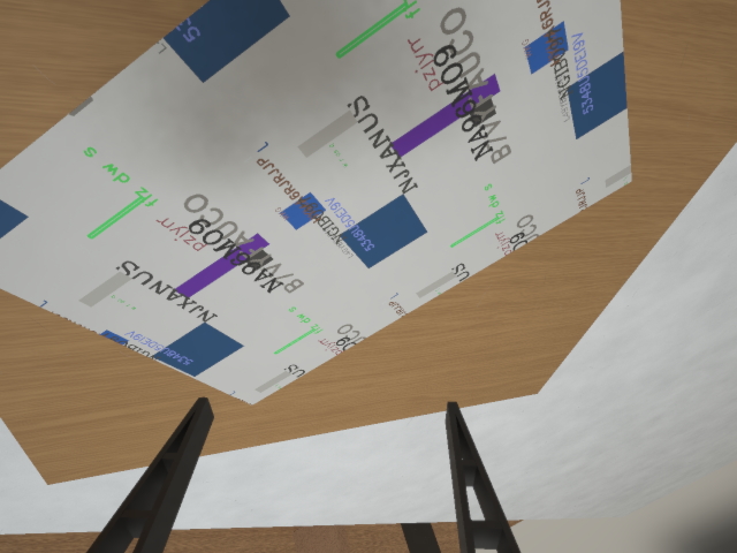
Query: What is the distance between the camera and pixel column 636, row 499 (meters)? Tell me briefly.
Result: Pixel column 636, row 499 sits about 1.145 meters away.
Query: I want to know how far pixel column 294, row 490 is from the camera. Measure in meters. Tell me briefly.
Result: That's 0.466 meters.
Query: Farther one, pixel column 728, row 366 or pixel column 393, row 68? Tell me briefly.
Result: Pixel column 728, row 366.
